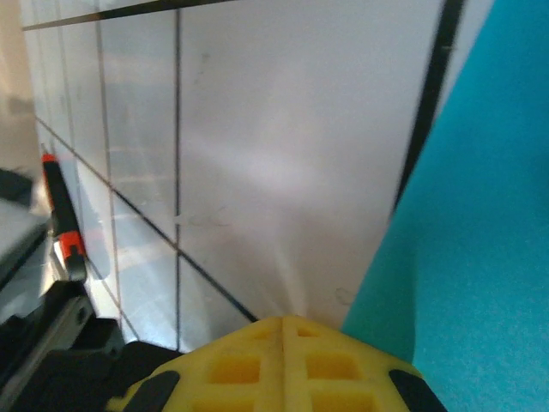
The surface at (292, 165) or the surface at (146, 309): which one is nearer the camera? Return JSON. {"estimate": "surface at (292, 165)"}
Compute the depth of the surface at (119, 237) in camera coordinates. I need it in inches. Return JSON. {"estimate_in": 9.0}
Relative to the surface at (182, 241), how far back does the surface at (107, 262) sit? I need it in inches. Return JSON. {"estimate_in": 4.6}
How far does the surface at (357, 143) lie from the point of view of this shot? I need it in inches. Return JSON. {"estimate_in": 2.9}
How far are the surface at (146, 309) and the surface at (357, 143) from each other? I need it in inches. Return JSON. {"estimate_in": 7.3}
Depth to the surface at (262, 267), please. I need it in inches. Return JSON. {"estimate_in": 4.3}
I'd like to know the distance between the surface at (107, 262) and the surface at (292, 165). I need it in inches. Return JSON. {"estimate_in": 9.1}
